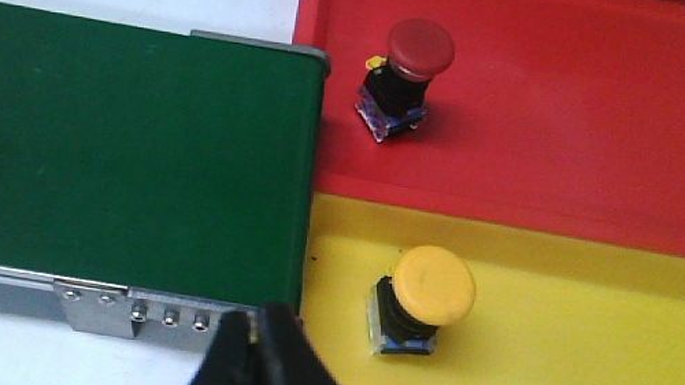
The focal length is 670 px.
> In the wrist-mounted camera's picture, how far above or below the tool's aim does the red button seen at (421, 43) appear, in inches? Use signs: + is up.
0.4
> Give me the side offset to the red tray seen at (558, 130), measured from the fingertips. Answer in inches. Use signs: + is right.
7.7
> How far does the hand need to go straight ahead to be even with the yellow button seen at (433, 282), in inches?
6.9
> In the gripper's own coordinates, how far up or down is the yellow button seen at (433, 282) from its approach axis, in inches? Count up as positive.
-3.3
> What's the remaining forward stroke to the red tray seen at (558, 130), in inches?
13.1
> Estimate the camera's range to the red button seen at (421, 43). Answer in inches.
14.7
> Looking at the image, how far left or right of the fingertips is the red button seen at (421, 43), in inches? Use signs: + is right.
3.5
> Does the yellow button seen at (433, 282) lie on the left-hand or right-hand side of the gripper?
right
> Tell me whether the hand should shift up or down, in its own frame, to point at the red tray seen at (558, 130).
down
